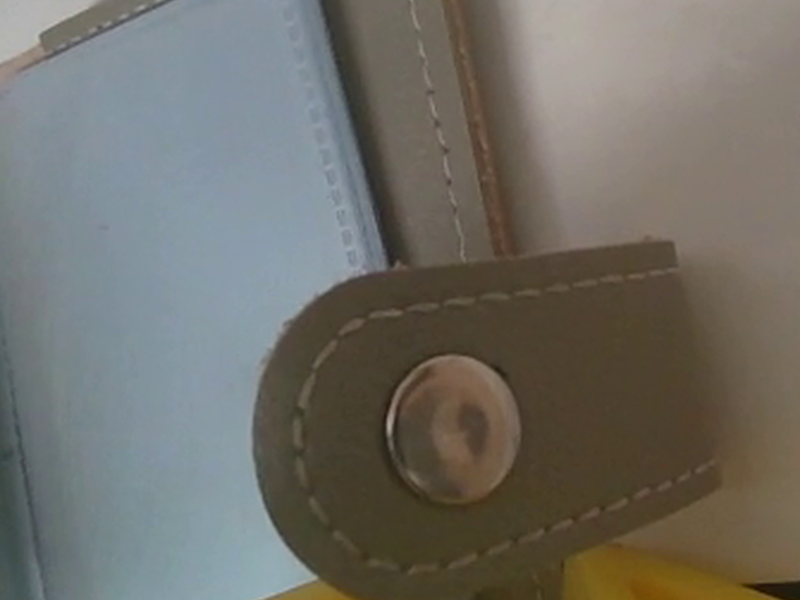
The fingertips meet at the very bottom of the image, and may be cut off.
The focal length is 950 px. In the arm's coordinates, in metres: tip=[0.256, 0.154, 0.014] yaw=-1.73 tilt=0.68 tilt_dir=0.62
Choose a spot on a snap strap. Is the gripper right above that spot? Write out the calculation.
Snap strap: pixel (488, 419)
Going straight down, the gripper lands at: (511, 595)
Error right in the picture: about 0.015 m (as if seen from straight overhead; perspective puts the point's pixel left of the landing spot)
Error up in the picture: about 0.024 m
Picture right, in the arm's axes = (cos(yaw), sin(yaw)) = (cos(-1.73), sin(-1.73)) = (-0.159, -0.987)
Picture up, in the arm's axes = (-sin(yaw), cos(yaw)) = (0.987, -0.159)
Move = error right * picture right + error up * picture up = 0.015 * (-0.159, -0.987) + 0.024 * (0.987, -0.159) = (0.021, -0.019) m
New position = tip + move = (0.256, 0.154) + (0.021, -0.019) = (0.277, 0.135) m
Length of the move = sqrt(0.021^2 + (-0.019)^2) = 0.028 m
Lined up (within 0.02 m)? 0.028 >= 0.02, so no
